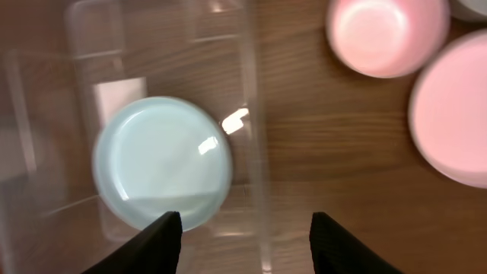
**fingertips to the light blue plate at x=163, y=158 under 19 centimetres? Reply YES or NO.**
NO.

